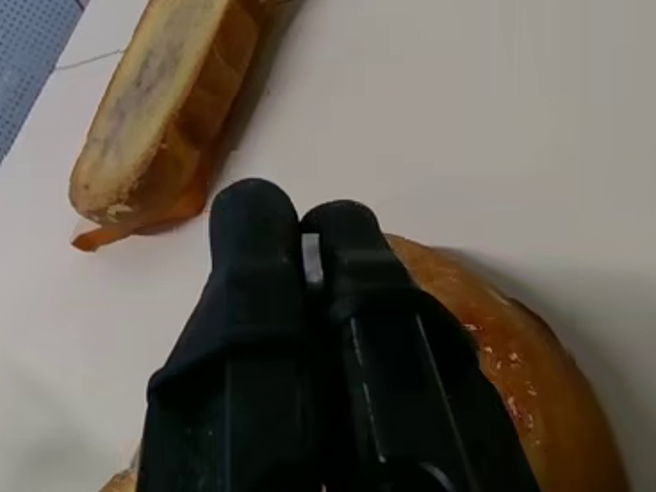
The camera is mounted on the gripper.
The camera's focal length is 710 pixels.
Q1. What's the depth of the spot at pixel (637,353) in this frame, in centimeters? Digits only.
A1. 13.6

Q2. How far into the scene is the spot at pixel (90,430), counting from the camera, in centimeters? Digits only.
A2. 28.3

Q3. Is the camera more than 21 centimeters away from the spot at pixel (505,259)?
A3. No

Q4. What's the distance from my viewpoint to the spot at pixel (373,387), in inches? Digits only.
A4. 2.5

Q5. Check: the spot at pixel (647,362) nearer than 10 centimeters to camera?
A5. No

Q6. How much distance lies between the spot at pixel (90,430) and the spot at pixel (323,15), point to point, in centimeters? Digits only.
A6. 19.5

